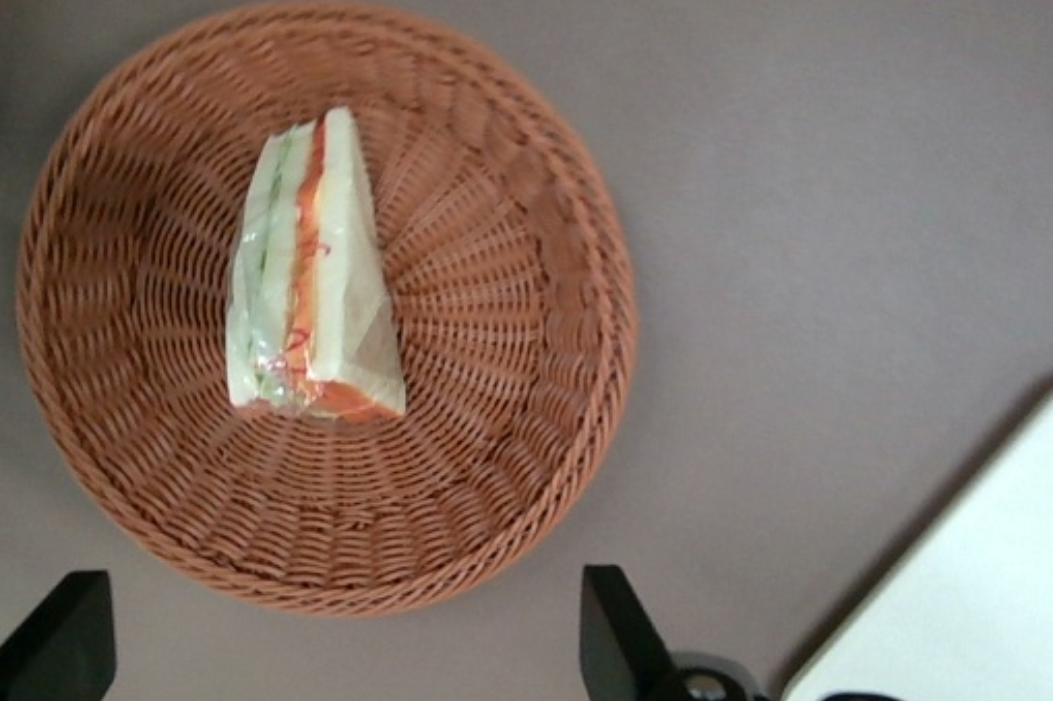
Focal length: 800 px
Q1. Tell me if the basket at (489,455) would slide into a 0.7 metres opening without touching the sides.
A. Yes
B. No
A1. A

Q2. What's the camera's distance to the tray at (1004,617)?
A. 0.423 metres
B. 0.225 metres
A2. A

